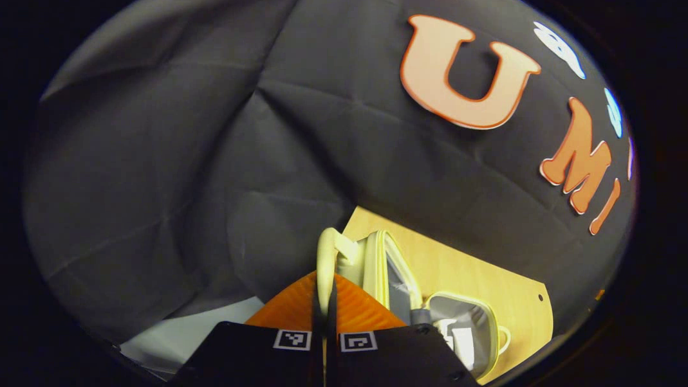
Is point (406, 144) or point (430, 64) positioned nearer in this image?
point (430, 64)

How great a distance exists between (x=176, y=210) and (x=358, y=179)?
0.586m

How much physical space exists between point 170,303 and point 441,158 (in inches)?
49.86

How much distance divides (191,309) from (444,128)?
1434mm

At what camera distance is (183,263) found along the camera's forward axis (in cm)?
58.5

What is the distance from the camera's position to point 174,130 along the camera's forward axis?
0.355 meters

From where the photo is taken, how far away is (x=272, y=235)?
743 mm

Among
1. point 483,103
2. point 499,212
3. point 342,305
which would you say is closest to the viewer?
point 342,305

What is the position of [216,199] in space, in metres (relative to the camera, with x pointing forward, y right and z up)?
(0.621, -0.443, -0.026)

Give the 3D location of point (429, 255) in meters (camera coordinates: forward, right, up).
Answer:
(0.697, 0.326, -0.263)

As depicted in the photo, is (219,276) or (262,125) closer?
(262,125)

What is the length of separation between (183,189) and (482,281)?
1.170m

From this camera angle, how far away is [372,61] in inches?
16.10

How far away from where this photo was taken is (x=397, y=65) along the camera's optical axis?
400 mm

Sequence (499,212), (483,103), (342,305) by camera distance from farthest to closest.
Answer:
(499,212)
(483,103)
(342,305)

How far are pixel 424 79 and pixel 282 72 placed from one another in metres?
0.377

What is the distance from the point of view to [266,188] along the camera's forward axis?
2.144 ft

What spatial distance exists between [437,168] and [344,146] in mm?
266

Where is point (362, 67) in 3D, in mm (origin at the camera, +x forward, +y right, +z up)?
(423, 54, 354)

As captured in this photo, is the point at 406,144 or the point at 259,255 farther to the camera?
the point at 259,255

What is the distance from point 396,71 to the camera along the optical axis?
0.411 m

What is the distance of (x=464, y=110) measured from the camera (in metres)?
0.402

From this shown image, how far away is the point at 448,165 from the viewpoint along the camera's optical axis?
1.637 feet
